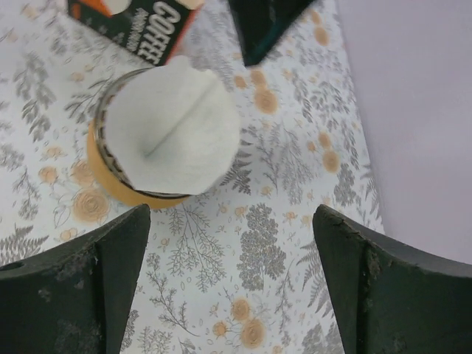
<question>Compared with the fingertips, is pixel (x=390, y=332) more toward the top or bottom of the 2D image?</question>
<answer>bottom</answer>
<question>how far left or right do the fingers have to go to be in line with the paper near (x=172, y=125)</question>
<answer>5.4 centimetres to the left</answer>
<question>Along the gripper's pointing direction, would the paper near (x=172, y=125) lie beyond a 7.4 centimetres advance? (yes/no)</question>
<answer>yes</answer>
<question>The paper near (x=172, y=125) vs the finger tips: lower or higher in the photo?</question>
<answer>higher</answer>
